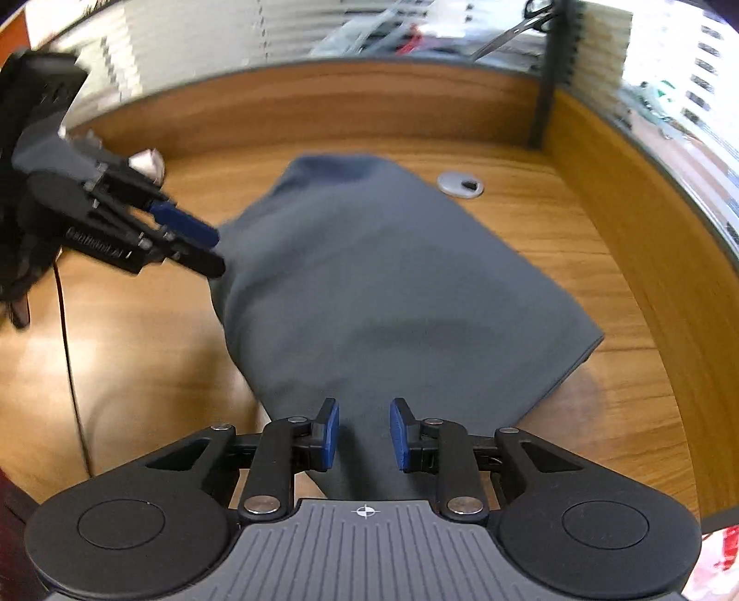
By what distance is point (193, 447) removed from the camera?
7.6 cm

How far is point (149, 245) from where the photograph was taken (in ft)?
0.572

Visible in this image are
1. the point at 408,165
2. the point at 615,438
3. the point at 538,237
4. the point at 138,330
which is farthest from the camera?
the point at 408,165

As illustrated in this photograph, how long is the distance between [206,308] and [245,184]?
0.228 m

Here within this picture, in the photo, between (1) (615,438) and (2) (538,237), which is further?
(2) (538,237)

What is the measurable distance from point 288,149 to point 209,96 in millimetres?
170

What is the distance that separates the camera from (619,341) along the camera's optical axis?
286 mm

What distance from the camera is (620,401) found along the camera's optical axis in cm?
25.1

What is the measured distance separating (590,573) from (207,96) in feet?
2.107

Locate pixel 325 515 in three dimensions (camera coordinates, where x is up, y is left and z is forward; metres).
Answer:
(-0.036, 0.007, 0.056)

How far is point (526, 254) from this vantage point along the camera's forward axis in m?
0.355

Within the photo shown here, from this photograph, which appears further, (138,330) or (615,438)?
(138,330)

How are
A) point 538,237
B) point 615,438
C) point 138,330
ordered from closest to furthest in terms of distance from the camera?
point 615,438 → point 138,330 → point 538,237

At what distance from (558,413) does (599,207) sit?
0.296 metres

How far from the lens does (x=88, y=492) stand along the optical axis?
0.047 meters

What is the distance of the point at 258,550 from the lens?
0.145ft

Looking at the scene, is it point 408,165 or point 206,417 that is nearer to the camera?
point 206,417

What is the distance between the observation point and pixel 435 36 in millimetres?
390

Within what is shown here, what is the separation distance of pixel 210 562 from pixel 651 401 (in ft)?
1.221

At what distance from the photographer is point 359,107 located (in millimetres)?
487

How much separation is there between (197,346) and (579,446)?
0.339m

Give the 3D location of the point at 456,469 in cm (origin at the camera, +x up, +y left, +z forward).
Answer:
(-3.4, -2.1, 7.0)

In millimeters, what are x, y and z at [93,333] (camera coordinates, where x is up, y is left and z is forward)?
(-16, 293, 294)
